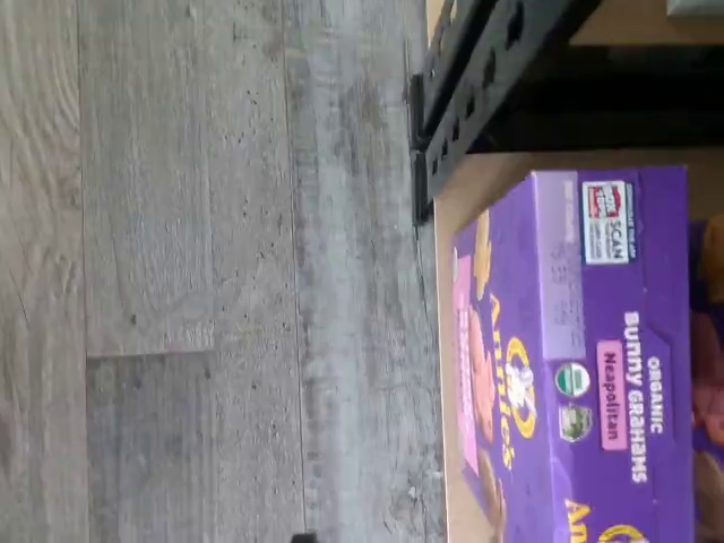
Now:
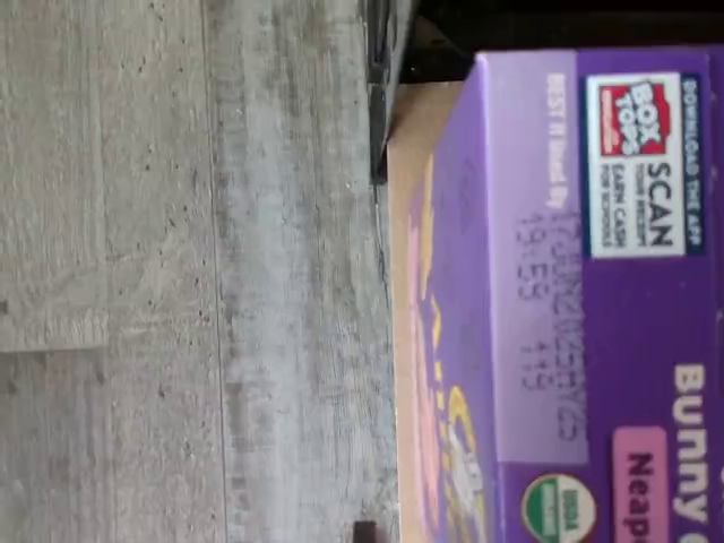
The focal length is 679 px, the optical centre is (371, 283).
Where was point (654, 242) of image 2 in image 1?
[614, 256]
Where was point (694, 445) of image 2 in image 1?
[634, 349]
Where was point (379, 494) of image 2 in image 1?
[421, 465]
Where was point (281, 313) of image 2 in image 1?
[345, 325]
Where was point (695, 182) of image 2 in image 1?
[632, 229]
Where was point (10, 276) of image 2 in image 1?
[139, 296]
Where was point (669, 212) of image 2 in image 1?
[620, 243]
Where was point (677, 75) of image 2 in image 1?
[623, 182]
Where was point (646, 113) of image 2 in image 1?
[609, 199]
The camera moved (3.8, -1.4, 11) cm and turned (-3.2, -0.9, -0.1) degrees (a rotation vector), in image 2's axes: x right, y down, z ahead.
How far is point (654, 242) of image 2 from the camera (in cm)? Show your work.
Match in image 1: (614, 256)
Lens distortion: small
Corrected for the turn = (614, 256) rotated by (3.2, 0.9, 0.1) degrees = (627, 218)
Parallax in x = 627 - 654 = -27 px
Pixels from centre = 627 - 371 = 256 px
Depth = (focal length * move right - pixels from centre * move ahead) / parallax = (679 * 3.8 - 256 * 11) / (-27) = (2580.2 - 2816) / (-27) = -235.8 / (-27) = 8.7 cm
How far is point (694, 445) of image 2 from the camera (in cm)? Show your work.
Match in image 1: (634, 349)
Lens distortion: small
Corrected for the turn = (634, 349) rotated by (3.2, 0.9, 0.1) degrees = (645, 312)
Parallax in y = 312 - 445 = -133 px
Pixels from centre = 312 - 283 = 29 px
Depth = (focal length * move down - pixels from centre * move ahead) / parallax = (679 * (-1.4) - 29 * 11) / (-133) = (-950.6 - 319) / (-133) = -1269.6 / (-133) = 9.5 cm
